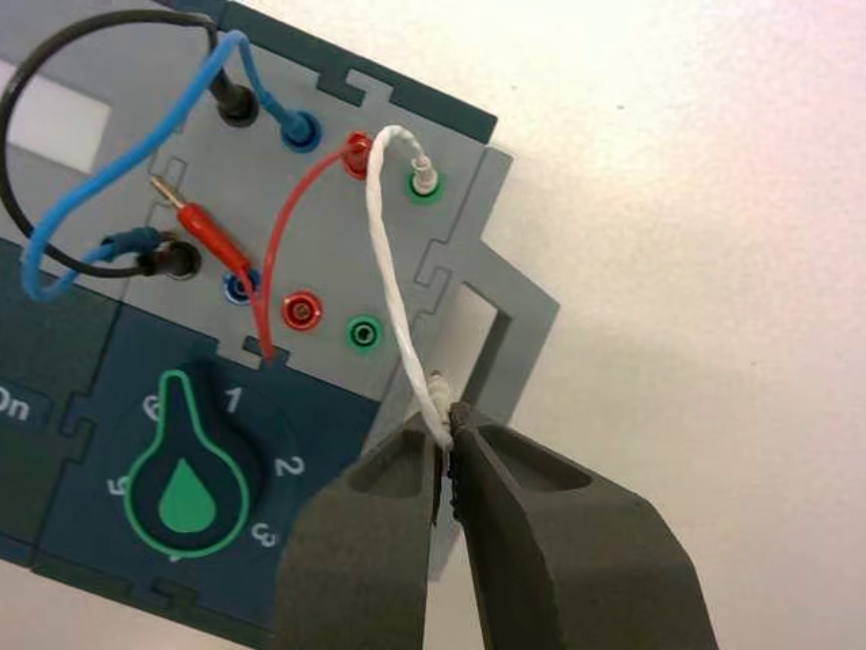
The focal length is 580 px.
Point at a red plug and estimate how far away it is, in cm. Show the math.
Location: (194, 217)
Edge pixels: (152, 176), (246, 271)
Apparent size = sqrt((246 - 152)^2 + (271 - 176)^2) = 134 px
Physical size ≈ 4.6 cm
Depth = focal length * physical size / apparent size = 580 * 4.6 / 134 = 19.9 cm
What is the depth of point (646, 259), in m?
0.29
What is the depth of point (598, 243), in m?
0.29
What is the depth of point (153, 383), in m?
0.21
